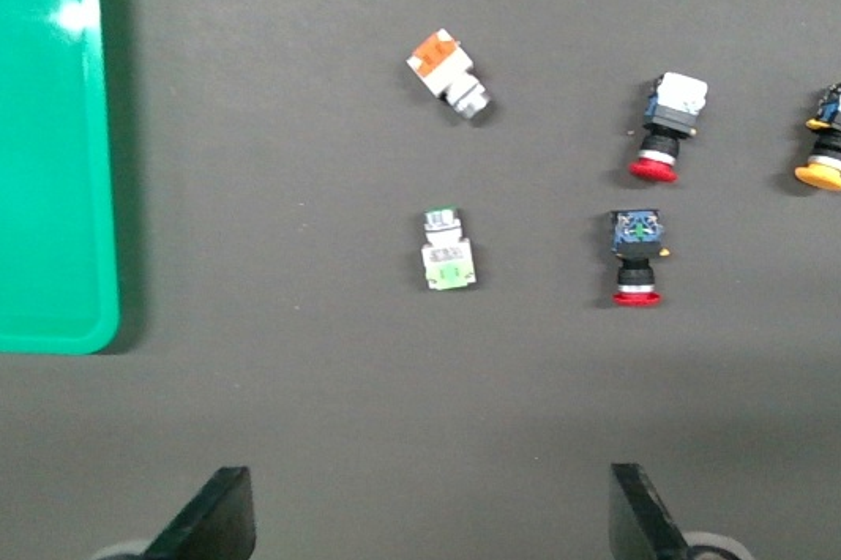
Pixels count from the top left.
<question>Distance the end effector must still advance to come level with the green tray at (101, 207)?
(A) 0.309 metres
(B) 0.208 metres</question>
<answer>A</answer>
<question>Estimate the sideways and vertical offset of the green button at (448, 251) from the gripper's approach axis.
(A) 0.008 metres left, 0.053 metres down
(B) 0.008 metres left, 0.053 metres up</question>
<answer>B</answer>
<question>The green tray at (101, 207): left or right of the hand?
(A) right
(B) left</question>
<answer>B</answer>
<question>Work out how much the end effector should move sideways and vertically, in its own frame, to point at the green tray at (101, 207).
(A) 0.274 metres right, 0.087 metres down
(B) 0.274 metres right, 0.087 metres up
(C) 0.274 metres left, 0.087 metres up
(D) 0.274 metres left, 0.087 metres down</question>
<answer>C</answer>
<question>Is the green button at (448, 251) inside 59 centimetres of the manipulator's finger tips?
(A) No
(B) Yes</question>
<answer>B</answer>
